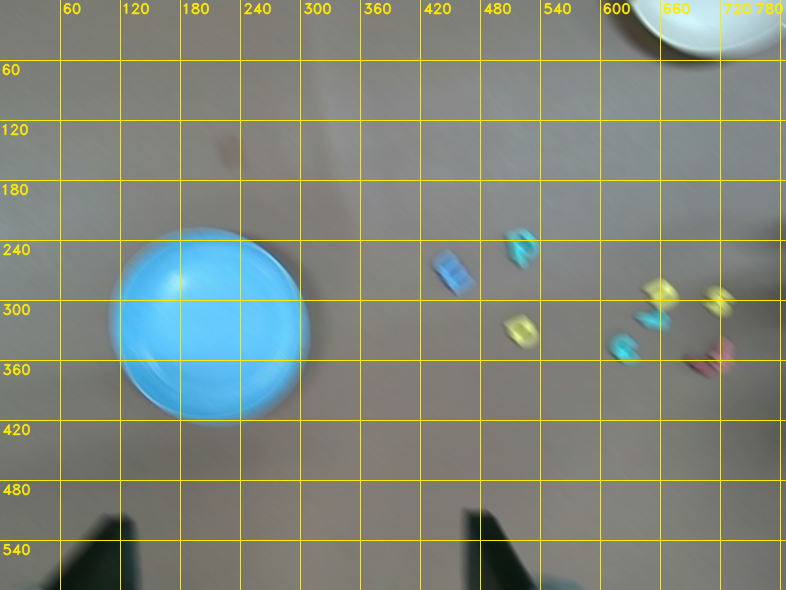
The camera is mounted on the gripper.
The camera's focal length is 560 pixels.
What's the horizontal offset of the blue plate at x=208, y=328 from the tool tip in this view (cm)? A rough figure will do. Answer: left: 13
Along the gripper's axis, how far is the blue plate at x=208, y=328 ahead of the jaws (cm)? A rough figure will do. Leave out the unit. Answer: 43
